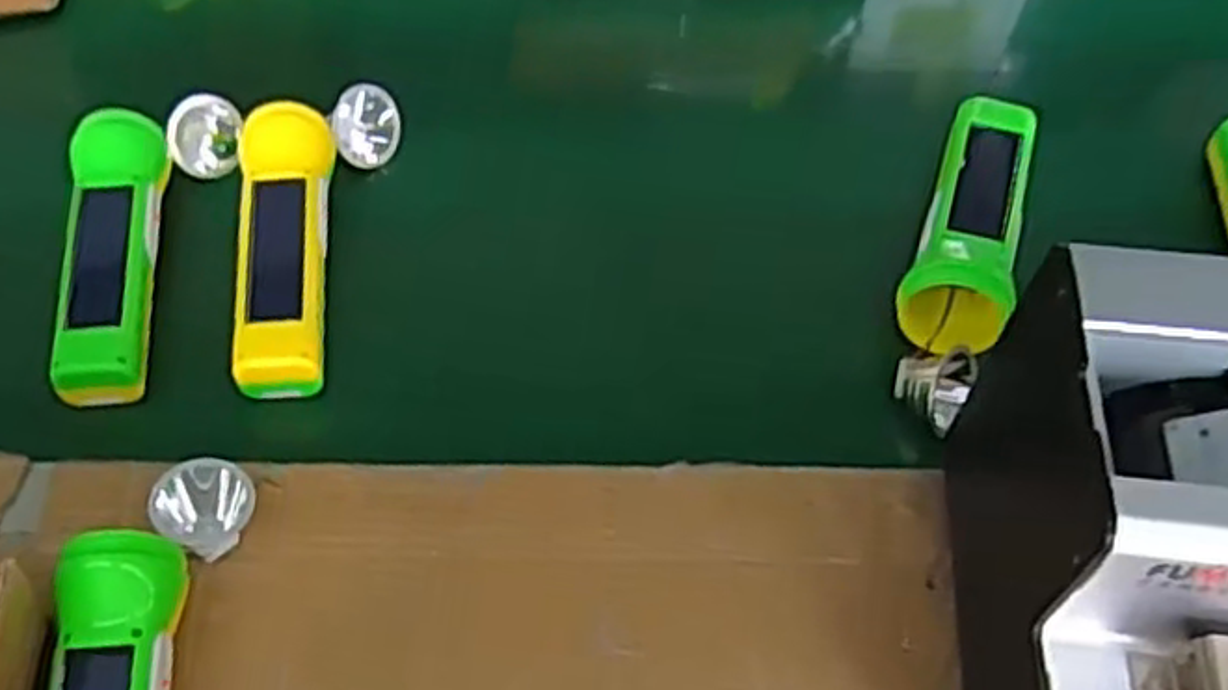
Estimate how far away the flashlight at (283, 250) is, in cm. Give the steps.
Edges: (289, 100), (277, 400)
True size ≈ 15.5 cm
Size in the image = √((289 - 277)² + (400 - 100)²) = 300 px
Focal length ≈ 1130 px
Distance = focal length · true size / size in the image = 1130 · 15.5 / 300 = 58.4 cm
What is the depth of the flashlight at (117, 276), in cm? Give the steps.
Edges: (124, 108), (96, 407)
True size ≈ 15.5 cm
Size in the image = √((124 - 96)² + (407 - 108)²) = 300 px
Distance = focal length · true size / size in the image = 1130 · 15.5 / 300 = 58.4 cm
